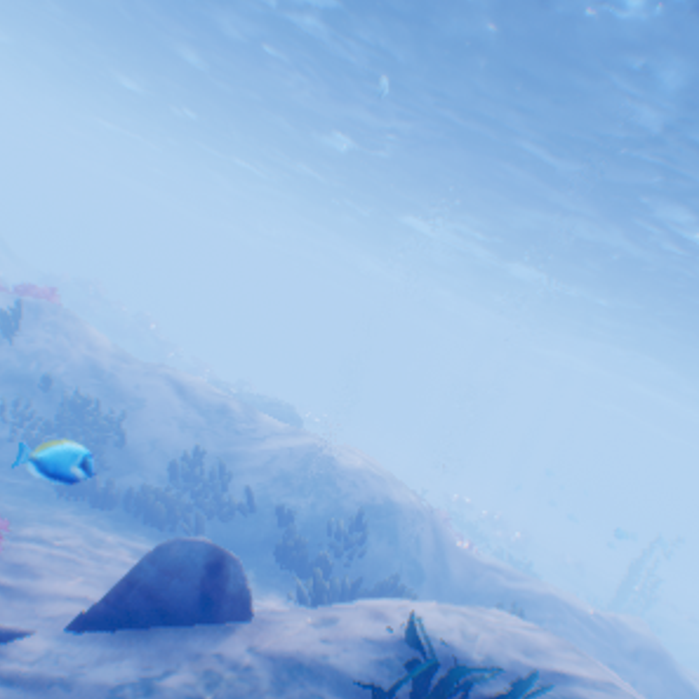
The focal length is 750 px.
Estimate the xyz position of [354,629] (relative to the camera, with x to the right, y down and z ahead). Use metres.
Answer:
(0.04, 3.06, 7.90)

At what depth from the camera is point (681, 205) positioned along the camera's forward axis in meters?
21.1

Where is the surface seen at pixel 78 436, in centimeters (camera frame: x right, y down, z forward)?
(-587, 194, 1594)

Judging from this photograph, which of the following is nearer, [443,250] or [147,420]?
[147,420]

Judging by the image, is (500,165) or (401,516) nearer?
(401,516)

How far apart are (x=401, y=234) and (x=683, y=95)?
27.4 metres

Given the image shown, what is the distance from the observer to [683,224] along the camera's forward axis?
22.4m

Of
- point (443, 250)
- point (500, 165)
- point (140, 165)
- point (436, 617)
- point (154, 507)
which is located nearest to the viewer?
point (436, 617)

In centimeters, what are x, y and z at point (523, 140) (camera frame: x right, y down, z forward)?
(476, -565, 2170)

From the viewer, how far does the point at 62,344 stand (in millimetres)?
17870

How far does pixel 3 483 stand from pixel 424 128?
651 inches

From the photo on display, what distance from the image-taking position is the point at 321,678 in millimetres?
6912

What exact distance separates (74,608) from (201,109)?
3145cm

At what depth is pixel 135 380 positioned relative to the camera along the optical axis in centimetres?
1818

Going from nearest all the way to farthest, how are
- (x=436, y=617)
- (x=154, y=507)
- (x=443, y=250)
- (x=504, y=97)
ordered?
(x=436, y=617) → (x=154, y=507) → (x=504, y=97) → (x=443, y=250)

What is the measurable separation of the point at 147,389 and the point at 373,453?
35.7 meters

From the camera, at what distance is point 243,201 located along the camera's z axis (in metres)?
58.6

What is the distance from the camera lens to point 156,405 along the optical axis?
17.5m

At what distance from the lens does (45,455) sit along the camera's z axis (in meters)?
7.40

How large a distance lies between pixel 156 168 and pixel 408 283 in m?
22.7

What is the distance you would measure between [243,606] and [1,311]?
12.0 m

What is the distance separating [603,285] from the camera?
33.4 m

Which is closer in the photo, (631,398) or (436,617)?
(436,617)
